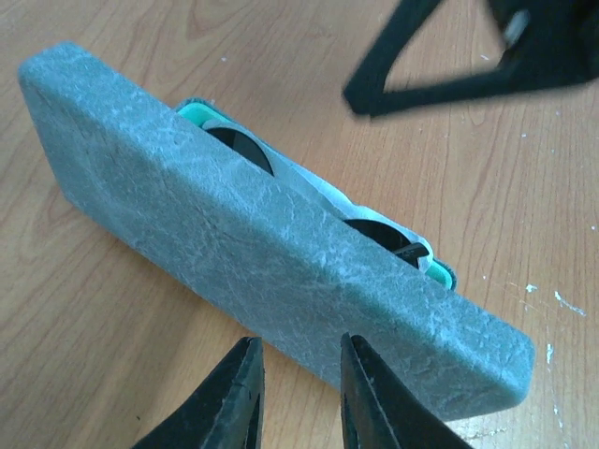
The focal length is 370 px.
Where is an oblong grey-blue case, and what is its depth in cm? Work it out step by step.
Pixel: (263, 253)
Edges: (24, 98), (503, 408)
Apparent size = √((503 − 24)² + (408 − 98)²) = 571 px
Actual size ≈ 15.8 cm
Depth = focal length × actual size ÷ apparent size = 370 × 15.8 ÷ 571 = 10.2 cm
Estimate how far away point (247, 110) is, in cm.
21.1
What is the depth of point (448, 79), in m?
0.129
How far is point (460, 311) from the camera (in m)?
0.093
